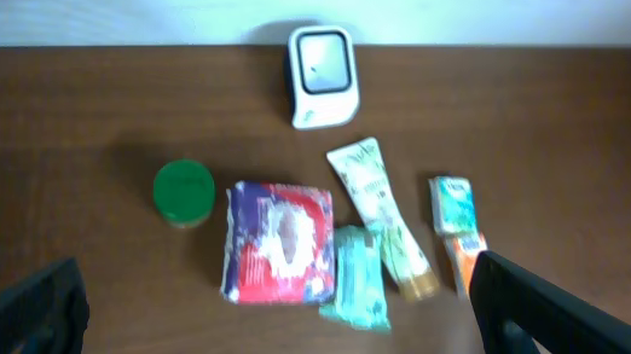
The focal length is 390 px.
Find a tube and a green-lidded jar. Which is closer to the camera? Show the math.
Tube: at (355, 160), depth ≈ 54.7 cm
Green-lidded jar: at (184, 184), depth ≈ 42.9 cm
Depths: 42.9 < 54.7
Closer to the camera: green-lidded jar
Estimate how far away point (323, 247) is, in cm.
45.6
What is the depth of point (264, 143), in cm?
55.1
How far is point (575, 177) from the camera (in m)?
0.63
